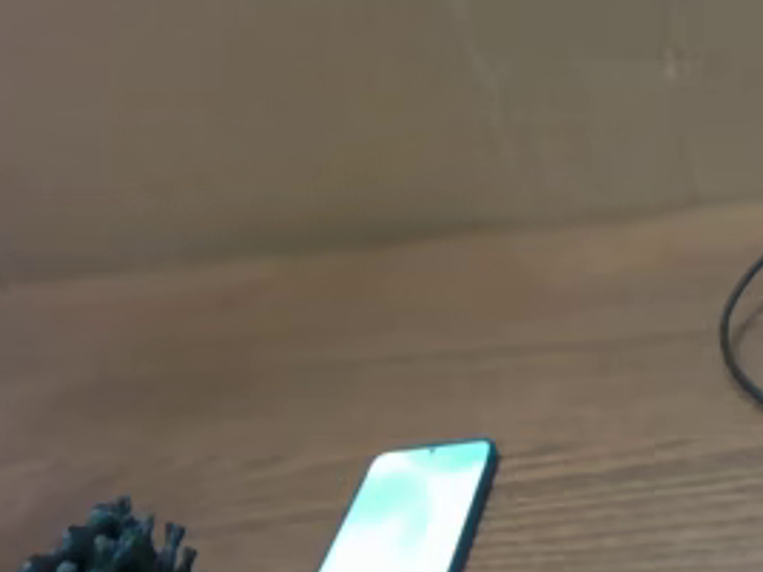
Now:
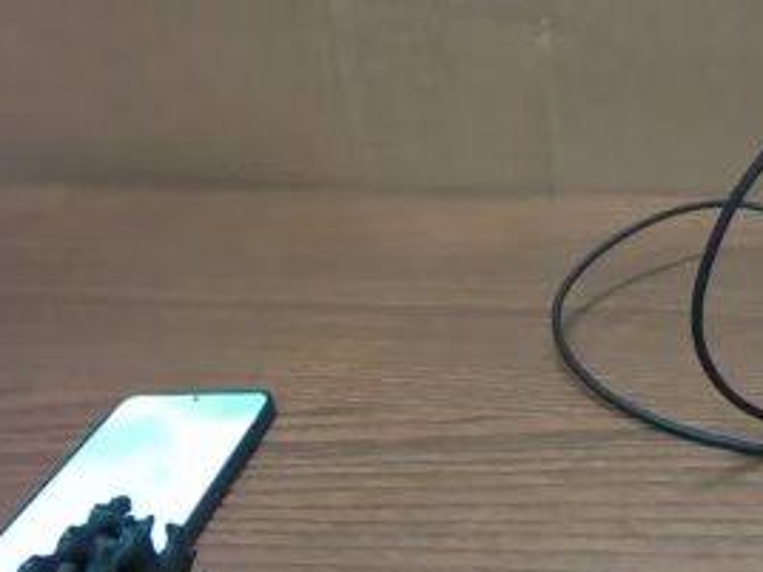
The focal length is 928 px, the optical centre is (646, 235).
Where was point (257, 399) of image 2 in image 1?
[482, 447]
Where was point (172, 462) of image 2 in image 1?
[426, 511]
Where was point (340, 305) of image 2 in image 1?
[531, 347]
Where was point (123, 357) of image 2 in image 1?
[360, 416]
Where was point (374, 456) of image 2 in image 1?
[589, 489]
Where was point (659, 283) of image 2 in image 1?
out of view
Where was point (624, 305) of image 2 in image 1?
out of view
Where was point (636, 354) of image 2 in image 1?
out of view
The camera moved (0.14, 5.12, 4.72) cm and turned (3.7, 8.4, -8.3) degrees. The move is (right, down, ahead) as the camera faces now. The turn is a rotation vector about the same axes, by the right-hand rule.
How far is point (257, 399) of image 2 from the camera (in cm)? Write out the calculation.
Match in image 1: (482, 447)
Lens distortion: small
With the camera's turn undone = (482, 447) rotated by (-3.7, -8.4, 8.3) degrees = (298, 483)
Disparity in y = 483 - 399 = 84 px
Pixels from centre = 483 - 235 = 248 px
Depth = (focal length * move down - pixels from centre * move ahead) / disparity = (928 * 5.12 - 248 * 4.72) / 84 = (4751.36 - 1170.56) / 84 = 3580.8 / 84 = 42.6 cm
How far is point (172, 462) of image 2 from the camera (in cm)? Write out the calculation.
Match in image 1: (426, 511)
Lens distortion: small
With the camera's turn undone = (426, 511) rotated by (-3.7, -8.4, 8.3) degrees = (224, 546)
Disparity in y = 546 - 462 = 84 px
Pixels from centre = 546 - 235 = 311 px
Depth = (focal length * move down - pixels from centre * move ahead) / disparity = (928 * 5.12 - 311 * 4.72) / 84 = (4751.36 - 1467.92) / 84 = 3283.44 / 84 = 39.1 cm
